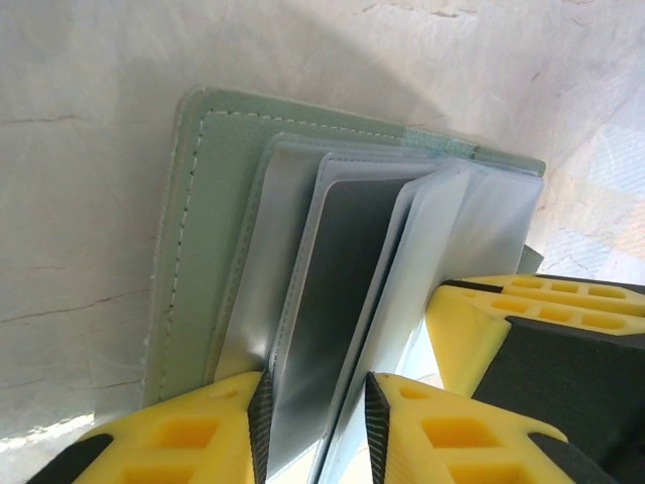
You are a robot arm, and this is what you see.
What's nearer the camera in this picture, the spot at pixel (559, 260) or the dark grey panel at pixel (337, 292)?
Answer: The dark grey panel at pixel (337, 292).
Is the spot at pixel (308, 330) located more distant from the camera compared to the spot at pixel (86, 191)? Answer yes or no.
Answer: Yes.
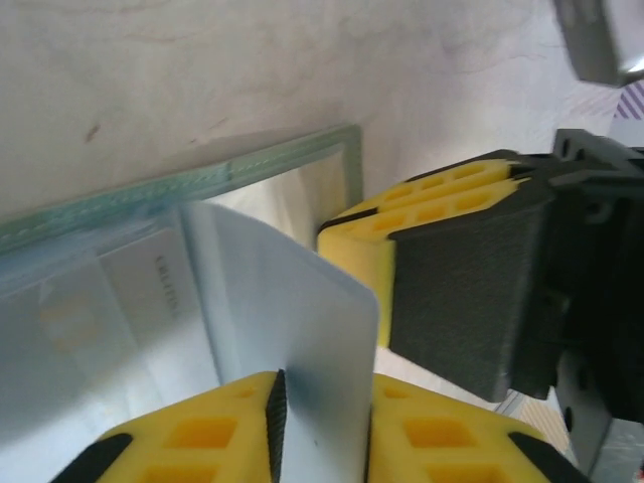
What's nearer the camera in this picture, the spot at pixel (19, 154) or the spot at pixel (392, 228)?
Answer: The spot at pixel (19, 154).
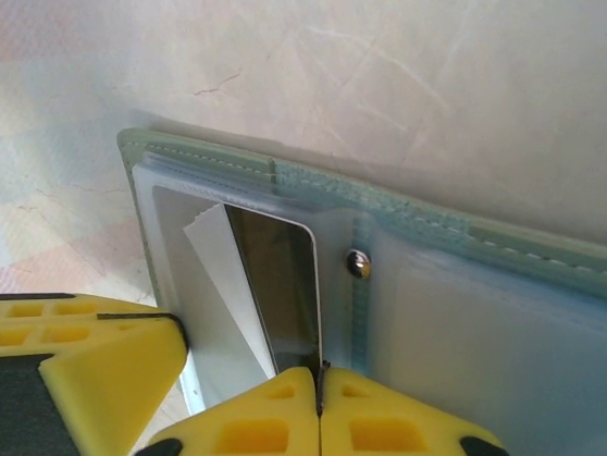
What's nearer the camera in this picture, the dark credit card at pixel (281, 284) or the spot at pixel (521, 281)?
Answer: The spot at pixel (521, 281).
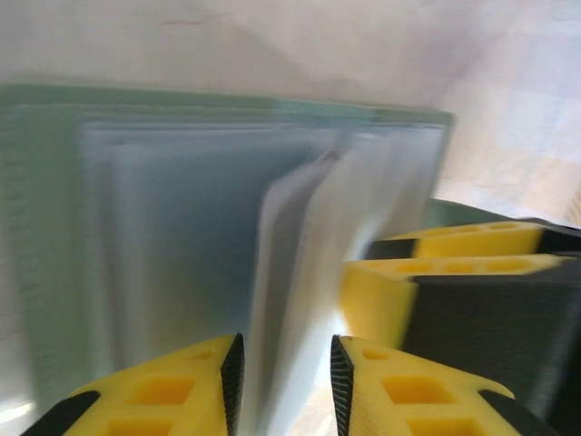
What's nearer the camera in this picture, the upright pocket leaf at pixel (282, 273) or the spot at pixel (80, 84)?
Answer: The spot at pixel (80, 84).
